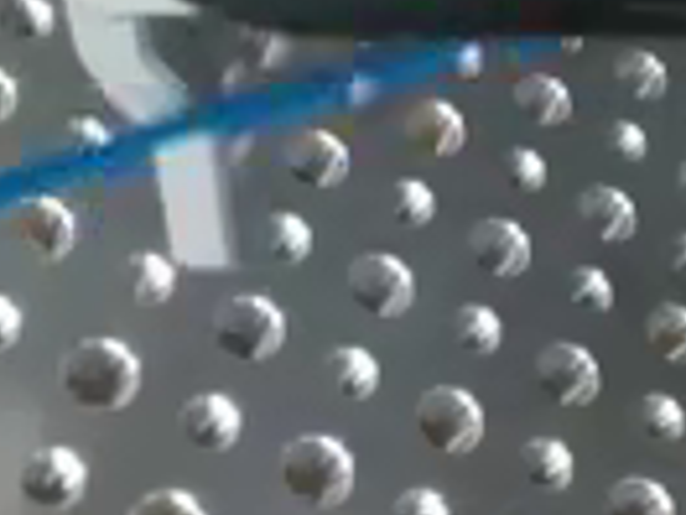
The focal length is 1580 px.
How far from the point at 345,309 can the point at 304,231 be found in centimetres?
1.2

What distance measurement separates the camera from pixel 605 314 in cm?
21.9

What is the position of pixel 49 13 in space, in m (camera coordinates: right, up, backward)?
(-0.039, 0.032, -0.209)

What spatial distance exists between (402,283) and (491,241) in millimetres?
18

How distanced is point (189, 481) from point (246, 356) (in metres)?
0.020

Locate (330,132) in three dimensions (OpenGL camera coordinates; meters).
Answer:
(-0.002, 0.017, -0.216)

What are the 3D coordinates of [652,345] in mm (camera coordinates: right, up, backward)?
(43, -12, -219)

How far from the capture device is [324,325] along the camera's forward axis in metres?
0.202

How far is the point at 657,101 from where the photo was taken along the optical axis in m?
0.241

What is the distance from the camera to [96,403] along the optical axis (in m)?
0.187

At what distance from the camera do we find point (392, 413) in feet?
0.655

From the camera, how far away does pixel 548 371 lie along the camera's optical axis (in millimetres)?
215

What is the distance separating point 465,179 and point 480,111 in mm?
13

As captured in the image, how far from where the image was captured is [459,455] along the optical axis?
0.200m

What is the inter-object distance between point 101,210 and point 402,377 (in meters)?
0.044

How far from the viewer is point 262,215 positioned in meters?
0.206

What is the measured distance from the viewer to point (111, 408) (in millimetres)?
187
